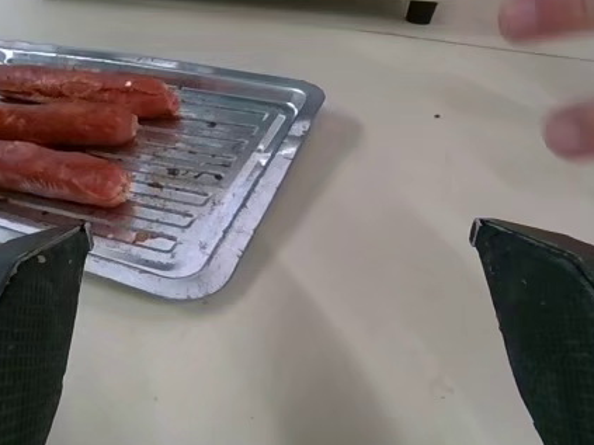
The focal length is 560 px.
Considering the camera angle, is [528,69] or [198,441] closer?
[198,441]

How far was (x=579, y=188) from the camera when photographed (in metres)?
0.219

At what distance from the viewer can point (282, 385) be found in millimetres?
135

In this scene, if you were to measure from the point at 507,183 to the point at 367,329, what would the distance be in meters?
0.102

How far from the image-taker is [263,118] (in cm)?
23.9

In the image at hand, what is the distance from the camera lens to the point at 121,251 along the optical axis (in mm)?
167

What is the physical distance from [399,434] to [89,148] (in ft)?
0.517

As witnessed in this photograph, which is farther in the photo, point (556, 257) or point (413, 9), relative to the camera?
point (413, 9)

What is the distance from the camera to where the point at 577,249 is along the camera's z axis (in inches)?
3.10

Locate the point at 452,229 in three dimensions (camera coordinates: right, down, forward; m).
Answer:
(0.053, 0.002, 0.192)

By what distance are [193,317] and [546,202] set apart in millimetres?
139

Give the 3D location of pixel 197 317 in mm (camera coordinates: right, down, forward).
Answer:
(-28, 26, 150)

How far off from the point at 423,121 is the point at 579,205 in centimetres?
7.9

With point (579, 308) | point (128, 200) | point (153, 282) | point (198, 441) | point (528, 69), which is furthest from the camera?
point (528, 69)

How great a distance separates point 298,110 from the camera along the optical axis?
9.50 inches

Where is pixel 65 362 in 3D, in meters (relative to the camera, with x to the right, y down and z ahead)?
(-0.038, 0.023, 0.089)

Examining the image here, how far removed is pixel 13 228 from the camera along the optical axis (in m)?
0.168

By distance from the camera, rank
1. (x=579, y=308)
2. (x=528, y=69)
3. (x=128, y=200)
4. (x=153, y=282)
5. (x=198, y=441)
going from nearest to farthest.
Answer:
(x=579, y=308) → (x=198, y=441) → (x=153, y=282) → (x=128, y=200) → (x=528, y=69)

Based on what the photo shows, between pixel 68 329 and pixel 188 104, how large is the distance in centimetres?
17.4

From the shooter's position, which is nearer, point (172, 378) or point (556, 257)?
point (556, 257)

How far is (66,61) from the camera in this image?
26.7cm

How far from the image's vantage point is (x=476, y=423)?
131 millimetres

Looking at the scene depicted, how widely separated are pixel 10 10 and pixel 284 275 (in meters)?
0.331
